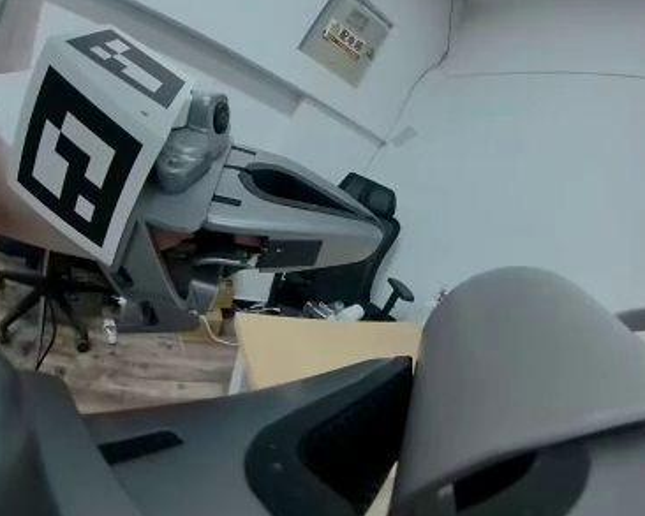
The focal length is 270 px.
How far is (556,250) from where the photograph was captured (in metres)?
0.734

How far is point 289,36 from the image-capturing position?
46.24 inches

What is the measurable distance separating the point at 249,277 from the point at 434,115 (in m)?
1.503

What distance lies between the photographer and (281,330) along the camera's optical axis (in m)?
0.499

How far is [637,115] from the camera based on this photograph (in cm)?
43.9

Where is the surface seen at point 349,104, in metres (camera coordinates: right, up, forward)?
(0.117, 0.908, 1.453)

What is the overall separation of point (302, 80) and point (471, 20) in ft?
4.189

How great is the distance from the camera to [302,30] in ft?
3.856

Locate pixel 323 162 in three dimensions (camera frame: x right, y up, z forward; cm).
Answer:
(-1.3, 57.4, 159.7)

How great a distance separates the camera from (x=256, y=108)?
1.348m

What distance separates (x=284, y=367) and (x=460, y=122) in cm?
147.8

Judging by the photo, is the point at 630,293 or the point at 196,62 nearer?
the point at 630,293

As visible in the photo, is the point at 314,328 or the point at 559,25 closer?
the point at 314,328

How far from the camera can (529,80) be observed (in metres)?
0.865

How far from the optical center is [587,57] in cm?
59.2

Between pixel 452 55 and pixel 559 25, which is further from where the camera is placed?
pixel 452 55

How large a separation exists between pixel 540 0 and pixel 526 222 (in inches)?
55.79

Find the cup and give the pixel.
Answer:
[529,360]
